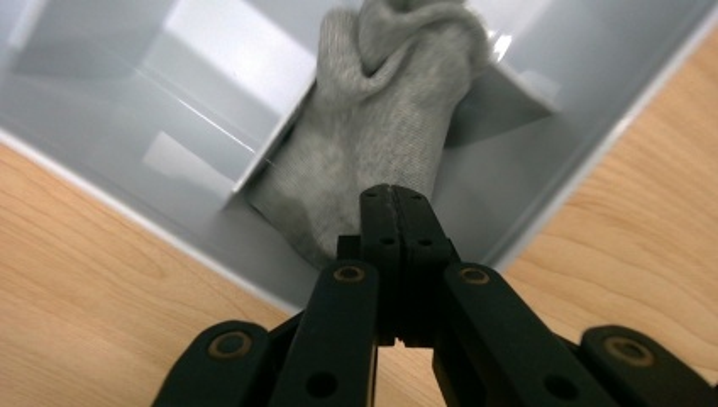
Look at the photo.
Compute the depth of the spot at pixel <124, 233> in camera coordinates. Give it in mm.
158 mm

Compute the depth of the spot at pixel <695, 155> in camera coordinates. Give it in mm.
167 mm

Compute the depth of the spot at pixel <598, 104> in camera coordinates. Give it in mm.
92 mm

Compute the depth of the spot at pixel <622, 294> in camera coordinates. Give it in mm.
181 mm

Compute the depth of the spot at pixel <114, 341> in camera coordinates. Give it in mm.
171 mm

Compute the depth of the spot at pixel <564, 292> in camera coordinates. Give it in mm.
179 mm

